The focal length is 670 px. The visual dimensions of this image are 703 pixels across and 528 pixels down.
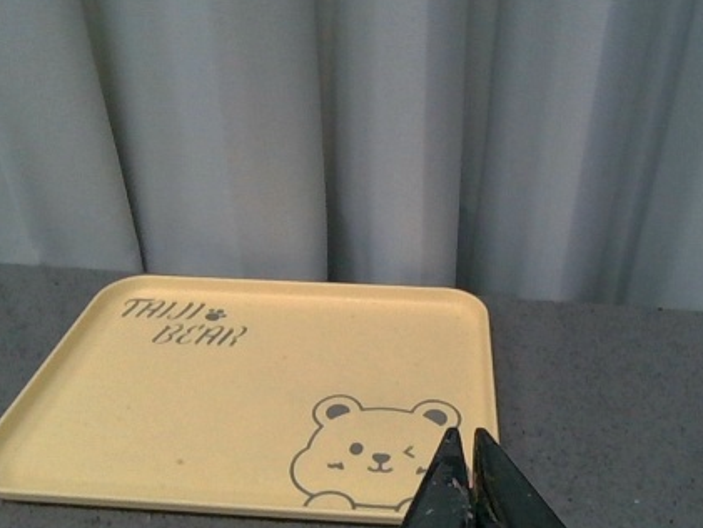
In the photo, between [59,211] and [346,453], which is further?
[59,211]

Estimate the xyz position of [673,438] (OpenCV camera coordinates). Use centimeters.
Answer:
(20.8, 11.2, 40.9)

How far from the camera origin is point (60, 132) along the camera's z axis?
0.525 metres

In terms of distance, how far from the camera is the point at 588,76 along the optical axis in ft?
1.535

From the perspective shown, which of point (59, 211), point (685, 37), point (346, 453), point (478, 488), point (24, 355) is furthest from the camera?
point (59, 211)

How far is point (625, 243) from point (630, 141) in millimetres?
94

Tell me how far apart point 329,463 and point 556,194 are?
0.911 feet

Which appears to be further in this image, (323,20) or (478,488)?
(323,20)

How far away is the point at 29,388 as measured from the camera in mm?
458

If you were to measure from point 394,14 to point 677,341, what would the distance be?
0.325m

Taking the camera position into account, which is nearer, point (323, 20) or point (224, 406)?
point (224, 406)

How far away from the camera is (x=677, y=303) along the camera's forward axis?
1.836 feet

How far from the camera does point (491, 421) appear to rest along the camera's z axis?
413 millimetres

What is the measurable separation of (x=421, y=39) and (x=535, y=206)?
0.167 m

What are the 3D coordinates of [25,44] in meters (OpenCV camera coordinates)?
(-0.225, -0.152, 0.482)

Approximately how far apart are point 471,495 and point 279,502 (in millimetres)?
319

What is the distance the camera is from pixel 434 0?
1.480 ft

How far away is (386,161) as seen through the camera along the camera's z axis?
525 millimetres

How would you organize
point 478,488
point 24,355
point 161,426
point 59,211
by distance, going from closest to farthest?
point 478,488 < point 161,426 < point 24,355 < point 59,211

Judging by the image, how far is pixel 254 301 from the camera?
22.29 inches

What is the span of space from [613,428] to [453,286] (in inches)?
8.24

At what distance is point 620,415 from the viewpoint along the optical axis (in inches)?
16.94

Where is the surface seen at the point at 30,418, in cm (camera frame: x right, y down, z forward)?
(-21.2, 10.3, 44.7)
